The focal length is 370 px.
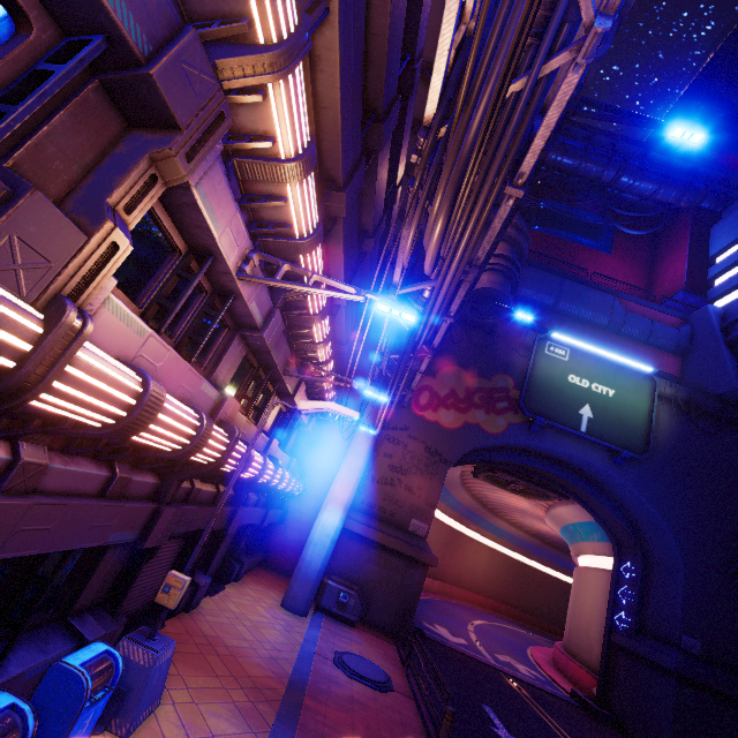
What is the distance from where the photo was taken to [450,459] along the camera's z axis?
20.9 metres

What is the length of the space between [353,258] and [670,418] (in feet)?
72.0

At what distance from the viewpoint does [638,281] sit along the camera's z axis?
39094 millimetres

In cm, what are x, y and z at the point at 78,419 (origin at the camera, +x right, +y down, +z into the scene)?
(-310, 54, 394)

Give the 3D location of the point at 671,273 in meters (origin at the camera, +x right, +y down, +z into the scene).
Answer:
(29.45, -9.26, 35.91)

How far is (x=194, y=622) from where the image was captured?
1028 centimetres

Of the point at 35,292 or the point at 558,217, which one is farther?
the point at 558,217

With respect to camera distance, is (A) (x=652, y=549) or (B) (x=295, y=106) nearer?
(B) (x=295, y=106)

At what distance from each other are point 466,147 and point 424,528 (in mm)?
18694

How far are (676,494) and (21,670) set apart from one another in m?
27.4

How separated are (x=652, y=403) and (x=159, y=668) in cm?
2610

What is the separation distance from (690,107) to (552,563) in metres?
61.9

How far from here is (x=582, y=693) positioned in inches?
843

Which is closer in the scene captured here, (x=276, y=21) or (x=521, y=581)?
(x=276, y=21)

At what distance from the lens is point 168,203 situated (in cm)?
504

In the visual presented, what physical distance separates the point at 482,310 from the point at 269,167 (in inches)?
688

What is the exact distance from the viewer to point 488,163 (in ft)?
19.8

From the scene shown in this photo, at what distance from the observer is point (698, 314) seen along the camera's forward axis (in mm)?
26453

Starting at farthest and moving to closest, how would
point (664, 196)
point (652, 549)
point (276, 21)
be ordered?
point (664, 196) → point (652, 549) → point (276, 21)

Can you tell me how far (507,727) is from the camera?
513 inches

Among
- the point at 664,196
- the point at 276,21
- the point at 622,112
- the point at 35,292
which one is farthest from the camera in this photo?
the point at 664,196

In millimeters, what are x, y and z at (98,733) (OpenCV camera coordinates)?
(-4016, 5421, 5480)

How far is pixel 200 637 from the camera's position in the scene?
960 cm
